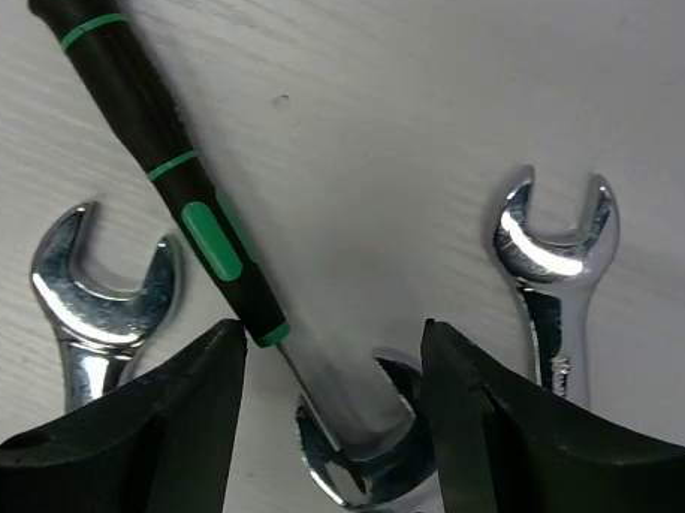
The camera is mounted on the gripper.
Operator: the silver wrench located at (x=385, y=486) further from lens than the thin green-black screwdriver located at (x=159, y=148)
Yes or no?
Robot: yes
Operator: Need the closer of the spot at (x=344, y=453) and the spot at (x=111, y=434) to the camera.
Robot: the spot at (x=111, y=434)
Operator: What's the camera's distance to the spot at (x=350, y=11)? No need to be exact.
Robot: 0.14 m
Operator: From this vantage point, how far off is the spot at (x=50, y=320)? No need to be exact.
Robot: 0.15 m
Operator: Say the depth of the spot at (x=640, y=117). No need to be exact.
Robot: 0.15 m
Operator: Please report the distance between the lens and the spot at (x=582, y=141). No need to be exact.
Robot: 0.15 m
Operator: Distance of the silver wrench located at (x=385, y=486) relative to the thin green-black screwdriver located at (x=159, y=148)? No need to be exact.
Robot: 0.11 m
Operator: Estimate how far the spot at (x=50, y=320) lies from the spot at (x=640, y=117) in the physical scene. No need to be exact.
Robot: 0.16 m
